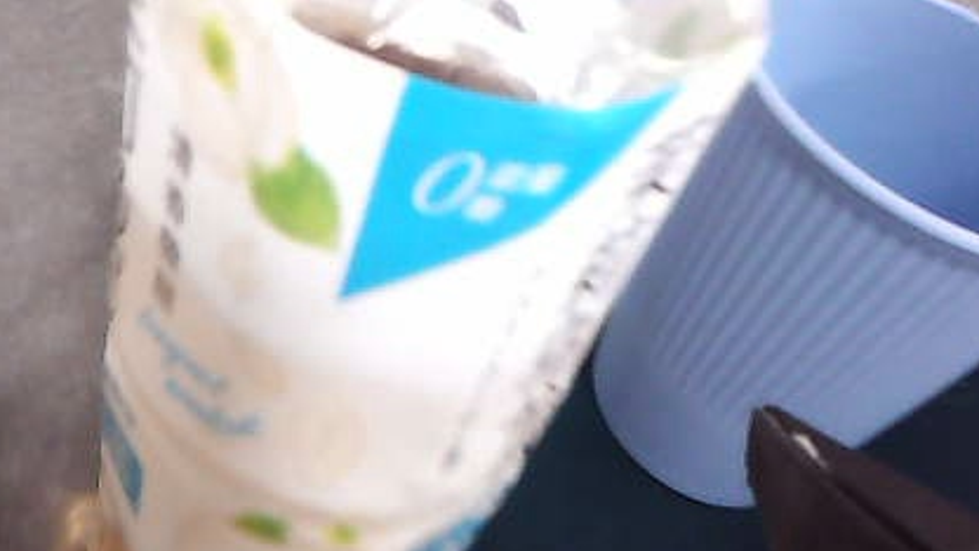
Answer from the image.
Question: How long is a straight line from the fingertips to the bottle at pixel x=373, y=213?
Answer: ~3.7 cm

